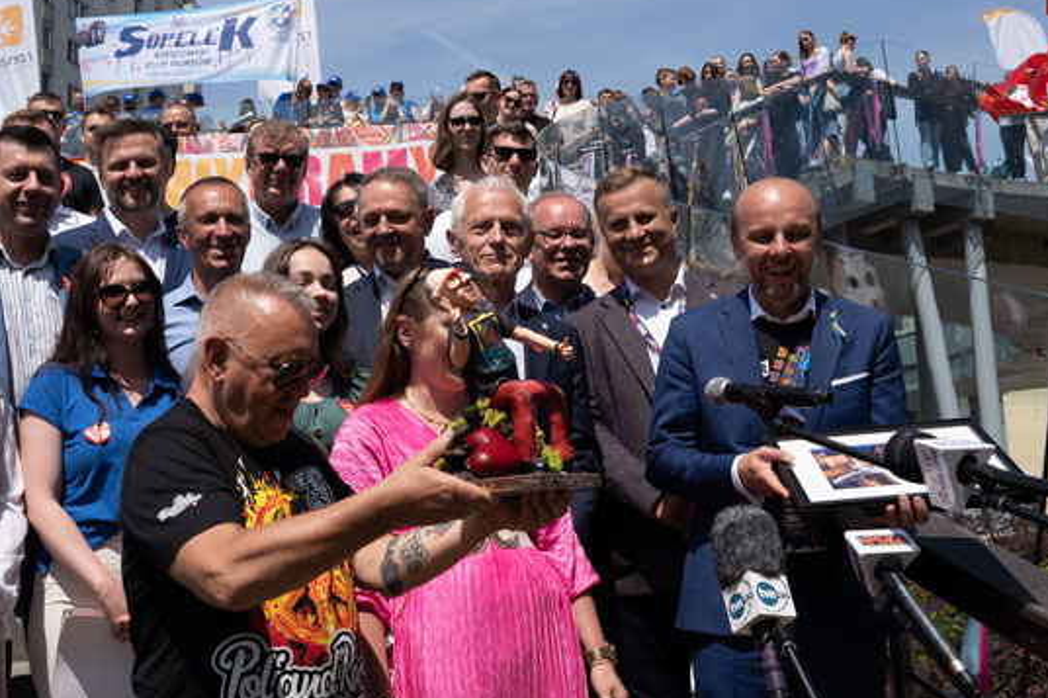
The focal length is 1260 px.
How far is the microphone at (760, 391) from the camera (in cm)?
242.4
